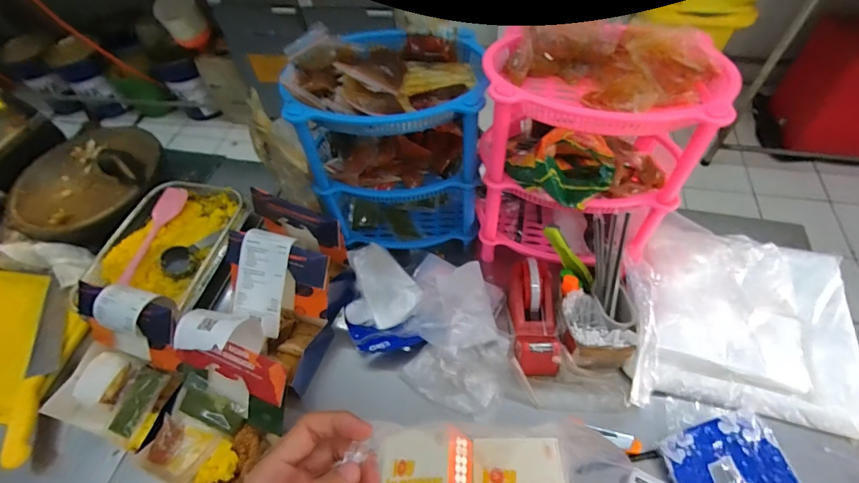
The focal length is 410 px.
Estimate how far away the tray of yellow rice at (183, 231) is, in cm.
76.4
